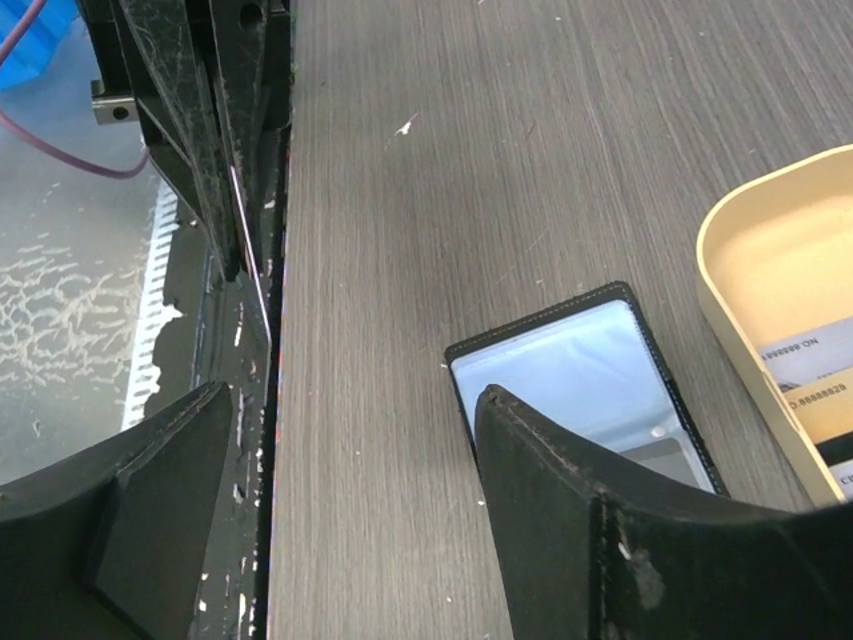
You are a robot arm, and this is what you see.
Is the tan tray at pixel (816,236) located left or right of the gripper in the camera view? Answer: right
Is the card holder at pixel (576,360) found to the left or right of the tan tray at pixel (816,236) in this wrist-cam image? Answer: left
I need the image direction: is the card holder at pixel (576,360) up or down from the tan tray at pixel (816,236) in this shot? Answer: down
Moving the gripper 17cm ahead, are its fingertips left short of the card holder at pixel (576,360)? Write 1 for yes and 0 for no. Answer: 0
